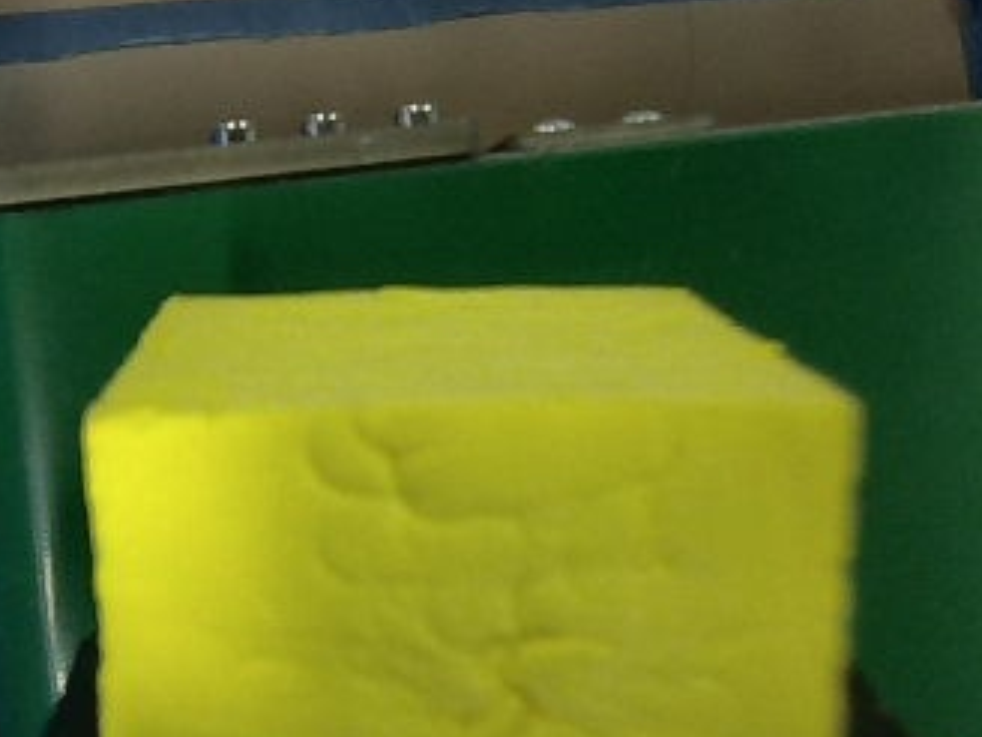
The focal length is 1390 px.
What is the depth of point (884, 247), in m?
0.21
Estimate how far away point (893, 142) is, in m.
0.21
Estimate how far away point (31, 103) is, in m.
0.27
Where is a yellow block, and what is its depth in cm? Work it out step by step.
Pixel: (471, 570)
Endpoints: (100, 600), (848, 600)
Size in the image = 848 − 100 = 748 px
Physical size ≈ 6.4 cm
Distance from the camera = focal length × physical size / size in the image = 1390 × 6.4 / 748 = 11.9 cm
